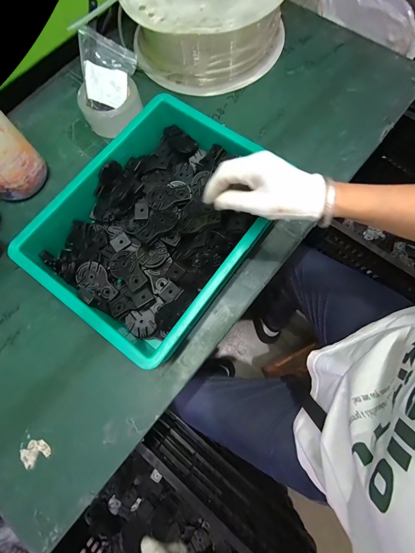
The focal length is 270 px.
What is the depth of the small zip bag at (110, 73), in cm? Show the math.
Edges: (89, 27), (97, 110)
Physical span ≈ 15.0 cm
Apparent span = √((97 − 89)² + (110 − 27)²) = 83 px
Distance from the camera = focal length × physical span ÷ apparent span = 270 × 15.0 ÷ 83 = 48.8 cm
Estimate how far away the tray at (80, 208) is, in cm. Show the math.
Edges: (241, 135), (83, 321)
Physical span ≈ 38.1 cm
Apparent span = √((241 − 83)² + (321 − 135)²) = 244 px
Distance from the camera = focal length × physical span ÷ apparent span = 270 × 38.1 ÷ 244 = 42.2 cm
